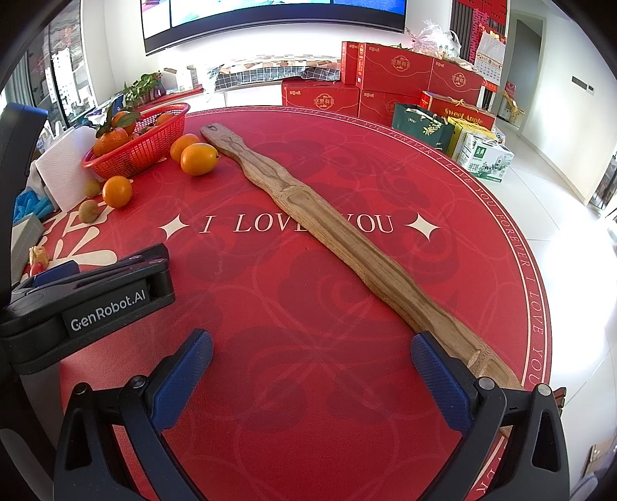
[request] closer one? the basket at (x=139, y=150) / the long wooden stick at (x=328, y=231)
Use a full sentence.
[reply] Between the basket at (x=139, y=150) and the long wooden stick at (x=328, y=231), the one that comes first in depth is the long wooden stick.
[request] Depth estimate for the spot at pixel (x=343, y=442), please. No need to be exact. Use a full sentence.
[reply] From where the picture was taken, the spot at pixel (x=343, y=442) is about 8 cm away.
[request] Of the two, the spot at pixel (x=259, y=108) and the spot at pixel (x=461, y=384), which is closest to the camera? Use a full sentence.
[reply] Between the spot at pixel (x=259, y=108) and the spot at pixel (x=461, y=384), the one more in the foreground is the spot at pixel (x=461, y=384).
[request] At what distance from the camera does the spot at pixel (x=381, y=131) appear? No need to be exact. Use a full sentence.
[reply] The spot at pixel (x=381, y=131) lies at roughly 28 cm from the camera.
